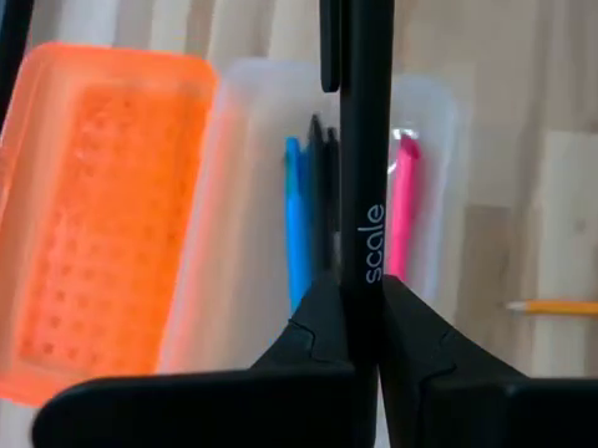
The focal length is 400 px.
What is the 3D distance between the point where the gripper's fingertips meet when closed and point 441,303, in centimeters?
14.0

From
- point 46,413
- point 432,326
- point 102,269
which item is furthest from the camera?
point 102,269

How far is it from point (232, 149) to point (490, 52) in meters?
0.17

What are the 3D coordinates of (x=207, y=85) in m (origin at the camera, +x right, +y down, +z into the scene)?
(-0.056, -0.087, 0.258)

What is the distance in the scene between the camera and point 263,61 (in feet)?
0.79

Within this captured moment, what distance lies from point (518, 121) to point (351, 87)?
20.5 cm

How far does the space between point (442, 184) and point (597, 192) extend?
8.8 centimetres

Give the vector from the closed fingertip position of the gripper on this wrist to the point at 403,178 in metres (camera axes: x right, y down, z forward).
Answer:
(0.041, -0.047, 0.123)

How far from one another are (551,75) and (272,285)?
213 millimetres

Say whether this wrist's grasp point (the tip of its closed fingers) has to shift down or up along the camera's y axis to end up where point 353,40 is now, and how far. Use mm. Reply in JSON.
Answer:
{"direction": "up", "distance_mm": 53}

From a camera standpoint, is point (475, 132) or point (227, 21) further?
point (227, 21)

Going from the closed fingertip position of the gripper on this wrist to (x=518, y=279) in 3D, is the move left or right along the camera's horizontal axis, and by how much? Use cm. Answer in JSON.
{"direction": "right", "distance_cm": 10.7}

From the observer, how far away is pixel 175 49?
0.943 ft

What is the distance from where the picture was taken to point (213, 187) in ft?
0.84

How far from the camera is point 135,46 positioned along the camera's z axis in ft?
0.97

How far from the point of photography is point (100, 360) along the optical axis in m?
0.26

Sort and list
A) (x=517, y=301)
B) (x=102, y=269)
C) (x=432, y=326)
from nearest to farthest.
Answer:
1. (x=432, y=326)
2. (x=517, y=301)
3. (x=102, y=269)

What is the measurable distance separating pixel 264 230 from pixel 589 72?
0.722ft

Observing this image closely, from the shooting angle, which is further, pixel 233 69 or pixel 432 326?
pixel 233 69

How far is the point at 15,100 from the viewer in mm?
272

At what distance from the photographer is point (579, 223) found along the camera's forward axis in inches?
8.61

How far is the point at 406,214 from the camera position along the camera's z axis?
0.758ft

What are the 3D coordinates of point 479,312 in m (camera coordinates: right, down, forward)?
(0.104, 0.052, 0.224)

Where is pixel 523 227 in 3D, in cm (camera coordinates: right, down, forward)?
(13.2, 0.2, 22.5)

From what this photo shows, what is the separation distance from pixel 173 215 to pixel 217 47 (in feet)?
0.39

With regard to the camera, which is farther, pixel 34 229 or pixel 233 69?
pixel 34 229

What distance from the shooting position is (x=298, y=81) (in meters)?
0.26
